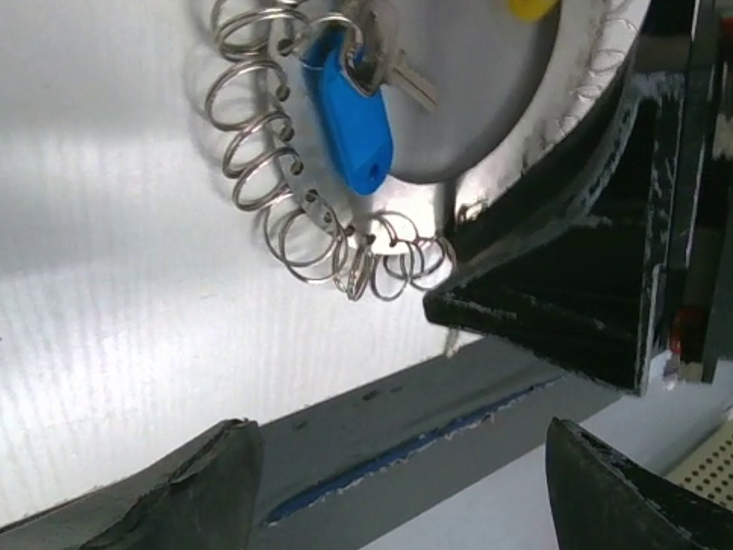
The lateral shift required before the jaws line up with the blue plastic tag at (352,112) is 1.5 centimetres left.
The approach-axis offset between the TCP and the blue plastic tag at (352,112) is 9.5 centimetres.
